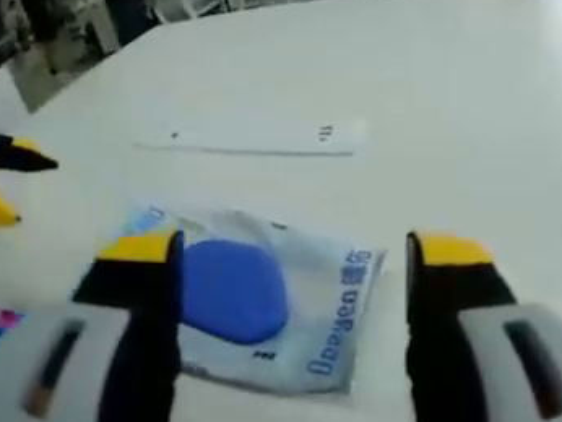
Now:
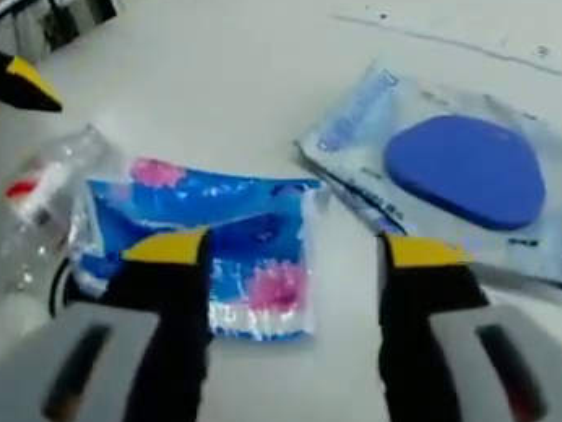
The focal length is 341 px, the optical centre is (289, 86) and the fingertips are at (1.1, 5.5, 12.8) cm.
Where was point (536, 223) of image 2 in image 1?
[277, 336]
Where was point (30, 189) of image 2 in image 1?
out of view
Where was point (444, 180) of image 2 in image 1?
[194, 306]
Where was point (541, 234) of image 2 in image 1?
[280, 346]
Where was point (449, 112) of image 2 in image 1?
[204, 238]
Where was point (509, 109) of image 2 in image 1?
[258, 223]
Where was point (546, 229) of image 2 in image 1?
[286, 341]
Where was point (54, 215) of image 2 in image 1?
out of view
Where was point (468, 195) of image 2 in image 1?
[216, 316]
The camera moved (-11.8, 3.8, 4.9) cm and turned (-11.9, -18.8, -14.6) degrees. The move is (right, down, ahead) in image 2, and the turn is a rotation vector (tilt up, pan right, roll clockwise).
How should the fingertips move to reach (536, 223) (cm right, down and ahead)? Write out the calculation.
Match in image 1: (277, 336)
Lens distortion: too large to triangulate
Depth ≈ 14.1 cm
Right of the camera ≈ 13.7 cm
Down from the camera ≈ 7.6 cm
Offset = (right, down, depth) − fingertips = (13.7, 7.6, 14.1) − (1.1, 5.5, 12.8) = (12.6, 2.1, 1.3) cm
Would the fingertips close on that exact spot? no
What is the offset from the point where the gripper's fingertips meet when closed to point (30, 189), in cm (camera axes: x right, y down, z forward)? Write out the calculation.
Match in image 1: out of view, so can't triangulate
Depth ≈ 17.4 cm
Right of the camera ≈ -17.6 cm
Down from the camera ≈ 7.0 cm
Offset = (right, down, depth) − fingertips = (-17.6, 7.0, 17.4) − (1.1, 5.5, 12.8) = (-18.7, 1.5, 4.6) cm
Would the fingertips close on that exact spot? no
